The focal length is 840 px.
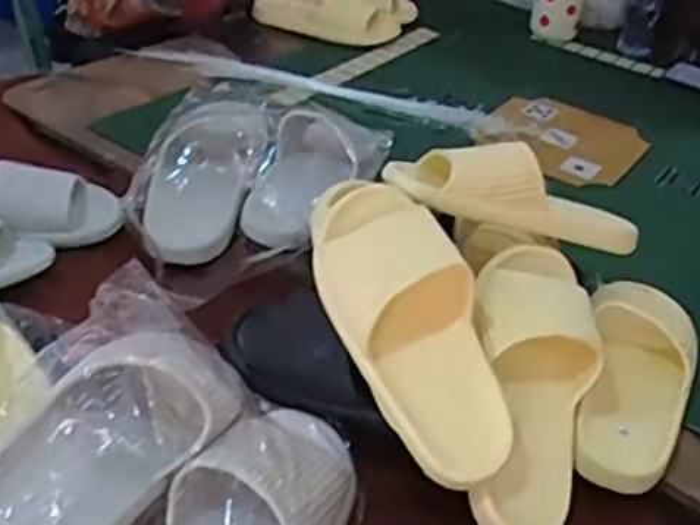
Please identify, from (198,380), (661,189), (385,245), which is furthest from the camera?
(661,189)

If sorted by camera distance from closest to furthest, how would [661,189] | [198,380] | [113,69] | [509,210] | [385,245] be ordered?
[198,380], [385,245], [509,210], [661,189], [113,69]

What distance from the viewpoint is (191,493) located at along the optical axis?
56.3 centimetres

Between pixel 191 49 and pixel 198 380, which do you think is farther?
pixel 191 49

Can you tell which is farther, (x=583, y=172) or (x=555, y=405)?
(x=583, y=172)

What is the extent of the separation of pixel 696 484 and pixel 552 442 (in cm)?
13.6

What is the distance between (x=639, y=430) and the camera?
2.258 ft

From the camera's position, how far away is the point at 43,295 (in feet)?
2.69

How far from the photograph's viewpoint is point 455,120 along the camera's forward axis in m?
1.17

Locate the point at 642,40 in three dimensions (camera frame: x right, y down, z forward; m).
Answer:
(0.515, -0.393, 1.454)

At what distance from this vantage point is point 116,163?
99.9cm

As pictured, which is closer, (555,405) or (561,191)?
(555,405)

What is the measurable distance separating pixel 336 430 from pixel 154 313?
6.96 inches

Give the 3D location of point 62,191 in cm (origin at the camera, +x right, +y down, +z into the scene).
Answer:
(-30.6, -7.6, 91.1)

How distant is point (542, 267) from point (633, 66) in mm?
876

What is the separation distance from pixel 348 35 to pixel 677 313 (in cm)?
84.3

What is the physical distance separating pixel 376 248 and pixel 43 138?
0.60 m

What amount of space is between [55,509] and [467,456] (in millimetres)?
275

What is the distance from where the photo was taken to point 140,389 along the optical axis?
0.54 metres

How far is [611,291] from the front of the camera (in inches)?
30.67

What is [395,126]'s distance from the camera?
1190mm

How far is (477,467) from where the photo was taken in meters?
0.59

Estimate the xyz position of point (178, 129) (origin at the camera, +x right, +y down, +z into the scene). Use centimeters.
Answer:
(-19.7, -15.3, 97.7)
